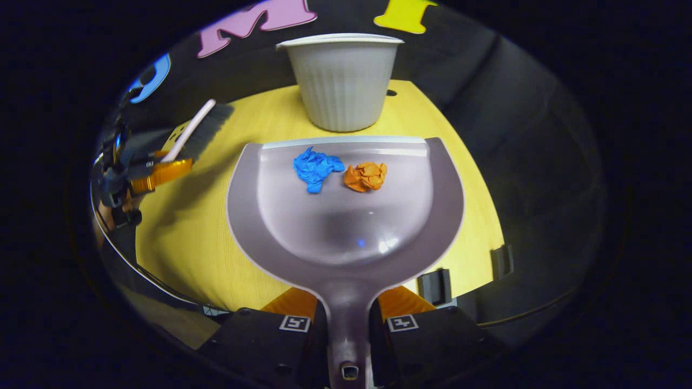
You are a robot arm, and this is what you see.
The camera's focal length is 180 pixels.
- How far apart, point to point, are the point at (x=419, y=164) and the dustpan @ (x=346, y=216)?
- ~107 millimetres
- If I'm looking through this camera, how far away is the dustpan @ (x=346, y=216)?
- ~171 millimetres
- Depth reading at the point at (x=381, y=281)?
- ~114 millimetres
- What's the camera depth reading for the point at (x=330, y=181)?
- ~186 millimetres
- I'm trying to tell which is farther from the camera, the point at (x=444, y=169) or the point at (x=238, y=255).
- The point at (x=238, y=255)
